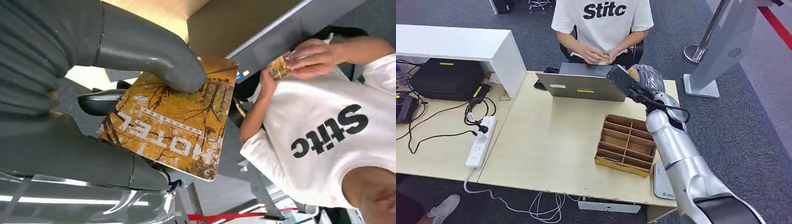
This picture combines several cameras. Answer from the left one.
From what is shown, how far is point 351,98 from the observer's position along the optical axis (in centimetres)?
46.5
